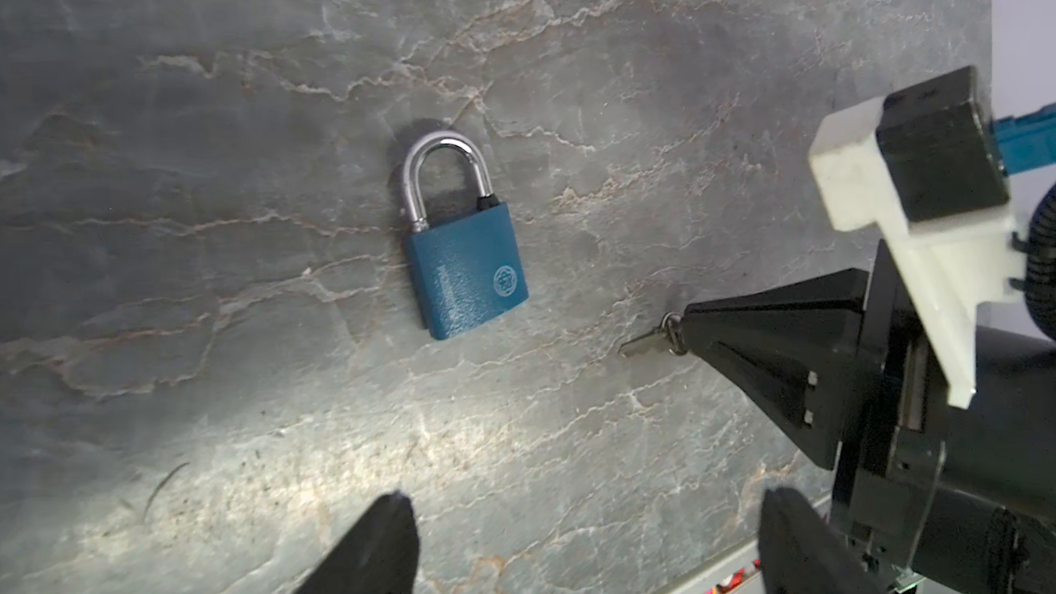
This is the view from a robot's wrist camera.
Question: Which side of the padlock needs a block so the key located at <646, 340> can't slide sideways into it, right or left, from the camera's view?
A) left
B) right
Answer: B

Question: If this photo were flipped top to bottom, would the key located at <646, 340> appear to the right or left of the padlock?
A) left
B) right
Answer: B

